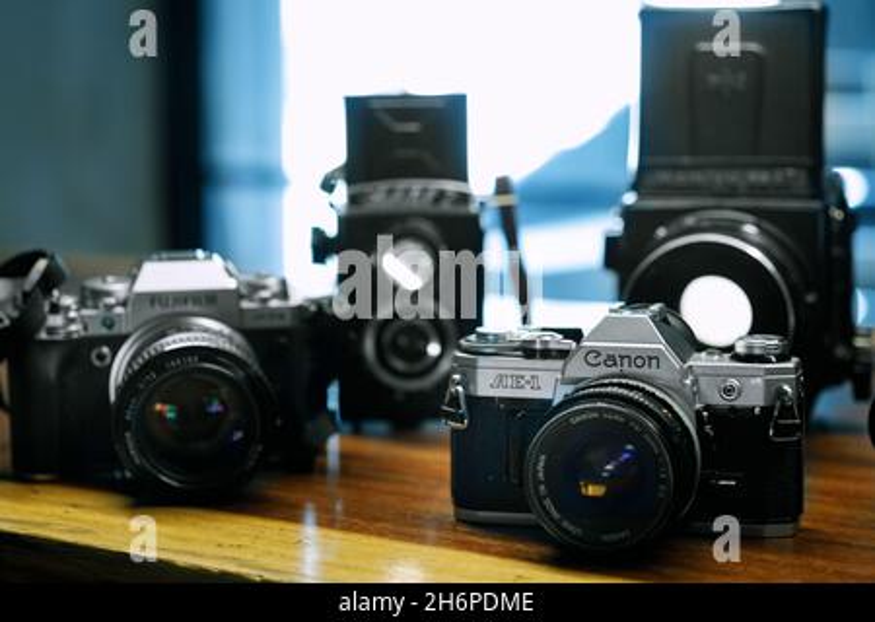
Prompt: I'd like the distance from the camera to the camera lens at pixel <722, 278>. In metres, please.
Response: 1.055 m.

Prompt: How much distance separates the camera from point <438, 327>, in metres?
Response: 1.111 m.

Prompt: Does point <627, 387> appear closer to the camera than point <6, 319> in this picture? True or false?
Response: True.

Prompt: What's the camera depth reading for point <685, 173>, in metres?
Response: 1.119 m.

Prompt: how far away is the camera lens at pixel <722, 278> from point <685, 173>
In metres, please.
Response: 0.085 m.

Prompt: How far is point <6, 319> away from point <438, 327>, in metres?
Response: 0.223 m.

